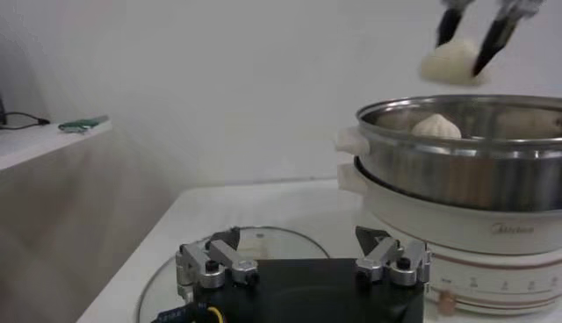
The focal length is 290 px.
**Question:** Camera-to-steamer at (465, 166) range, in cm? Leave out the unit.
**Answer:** 28.6

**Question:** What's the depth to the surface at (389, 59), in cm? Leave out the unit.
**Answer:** 65.9

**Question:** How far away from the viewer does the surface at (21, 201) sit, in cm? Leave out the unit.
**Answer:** 82.3

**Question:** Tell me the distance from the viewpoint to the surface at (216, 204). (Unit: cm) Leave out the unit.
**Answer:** 69.6

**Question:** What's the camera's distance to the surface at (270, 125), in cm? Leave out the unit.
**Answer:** 72.7

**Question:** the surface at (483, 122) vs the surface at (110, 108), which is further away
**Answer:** surface at (110, 108)

